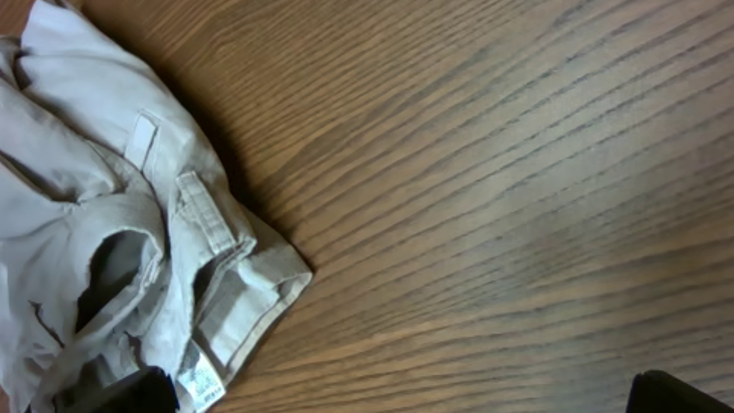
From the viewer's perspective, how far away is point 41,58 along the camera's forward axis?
32.0 cm

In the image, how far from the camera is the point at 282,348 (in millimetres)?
316

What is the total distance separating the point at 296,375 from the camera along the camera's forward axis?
314mm

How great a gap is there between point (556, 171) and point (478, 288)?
0.072 meters

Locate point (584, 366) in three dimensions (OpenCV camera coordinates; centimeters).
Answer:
(10.7, 7.9, 23.4)

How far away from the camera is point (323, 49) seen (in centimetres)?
28.7

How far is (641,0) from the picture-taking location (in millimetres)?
212

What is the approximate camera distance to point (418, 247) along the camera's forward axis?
10.61 inches

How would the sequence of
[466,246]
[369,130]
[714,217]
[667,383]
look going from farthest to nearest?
1. [369,130]
2. [466,246]
3. [714,217]
4. [667,383]

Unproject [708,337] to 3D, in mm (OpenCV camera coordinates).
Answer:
(153, 59, 209)

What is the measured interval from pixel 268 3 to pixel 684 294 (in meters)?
0.273

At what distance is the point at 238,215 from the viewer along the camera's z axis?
277mm

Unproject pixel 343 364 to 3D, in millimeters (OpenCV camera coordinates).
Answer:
(-14, 95, 297)

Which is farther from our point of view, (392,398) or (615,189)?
(392,398)

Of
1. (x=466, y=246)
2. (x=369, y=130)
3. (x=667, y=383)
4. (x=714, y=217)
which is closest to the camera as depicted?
(x=667, y=383)

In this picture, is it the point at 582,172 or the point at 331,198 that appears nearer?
the point at 582,172

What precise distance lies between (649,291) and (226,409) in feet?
0.910

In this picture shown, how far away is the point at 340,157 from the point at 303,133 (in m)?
0.029

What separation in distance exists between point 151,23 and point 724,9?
333 mm

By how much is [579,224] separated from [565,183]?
0.82 inches

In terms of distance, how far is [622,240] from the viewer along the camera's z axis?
0.730 ft

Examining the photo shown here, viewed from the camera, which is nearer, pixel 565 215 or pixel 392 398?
pixel 565 215

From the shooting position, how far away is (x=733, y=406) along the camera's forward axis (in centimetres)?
20.6
